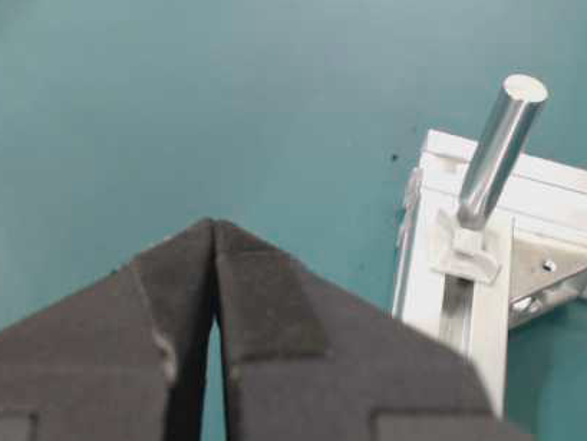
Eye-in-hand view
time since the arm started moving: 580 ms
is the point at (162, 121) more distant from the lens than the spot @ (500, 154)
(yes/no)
Yes.

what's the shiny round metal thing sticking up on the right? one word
rod

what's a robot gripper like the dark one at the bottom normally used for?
grabbing and moving things

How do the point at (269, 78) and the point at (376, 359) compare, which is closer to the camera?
The point at (376, 359).

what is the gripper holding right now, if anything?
nothing, it's empty

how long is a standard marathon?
about 42.2 kilometers

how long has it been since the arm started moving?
it's been 580 ms since the arm started moving.

